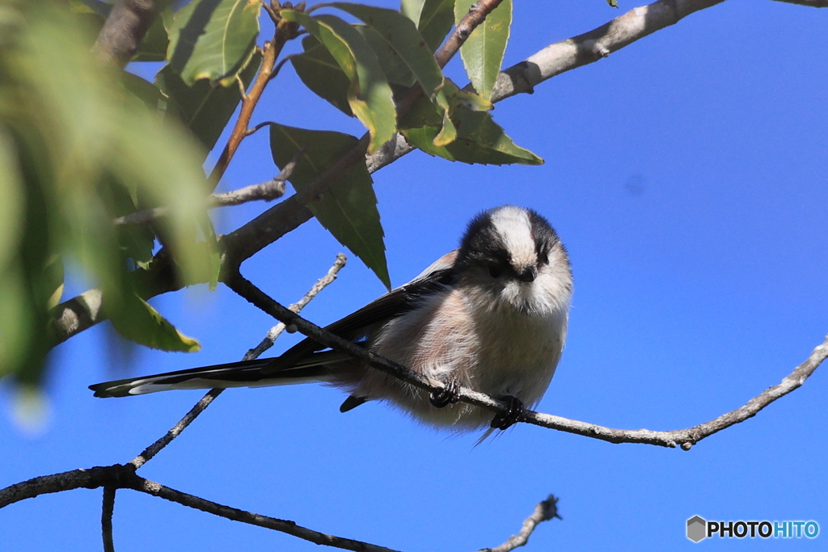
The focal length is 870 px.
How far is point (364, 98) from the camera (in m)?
0.119
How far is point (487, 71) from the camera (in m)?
0.146
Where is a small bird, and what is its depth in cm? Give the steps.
Location: (434, 331)
Endpoints: (96, 393), (570, 291)
Apparent size = √((570 − 96)² + (393 − 291)²) = 485 px
Actual size ≈ 11.7 cm
Depth = focal length × actual size / apparent size = 870 × 11.7 / 485 = 21.0 cm
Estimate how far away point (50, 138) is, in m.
0.096
